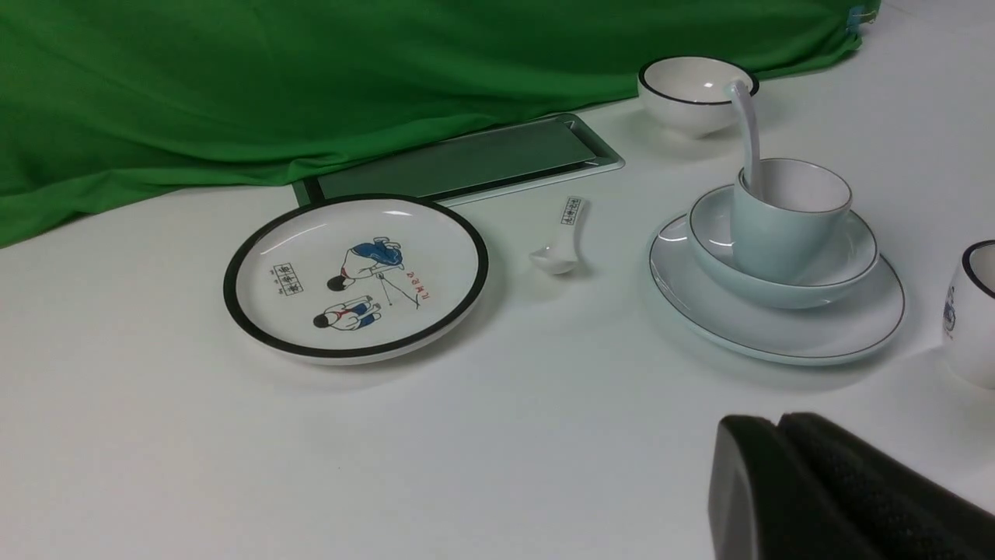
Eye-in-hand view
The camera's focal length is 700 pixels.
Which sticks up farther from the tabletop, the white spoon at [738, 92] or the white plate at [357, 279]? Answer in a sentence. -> It's the white spoon.
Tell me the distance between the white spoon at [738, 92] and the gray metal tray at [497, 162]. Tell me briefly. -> Estimated: 0.26 m.
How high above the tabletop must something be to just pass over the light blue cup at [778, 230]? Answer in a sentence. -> It reaches 0.09 m.
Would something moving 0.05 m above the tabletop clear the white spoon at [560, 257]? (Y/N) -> Y
